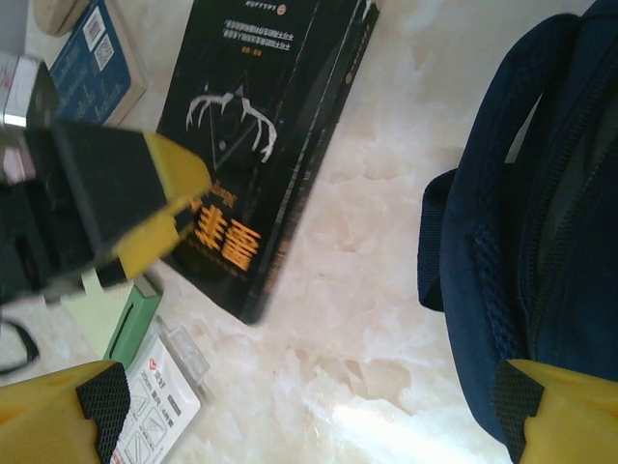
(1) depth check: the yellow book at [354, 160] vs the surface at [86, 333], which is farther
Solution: Not visible.
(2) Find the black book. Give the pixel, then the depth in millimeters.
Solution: [270, 126], 241 millimetres
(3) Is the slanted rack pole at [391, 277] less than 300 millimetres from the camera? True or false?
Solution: Not in this picture.
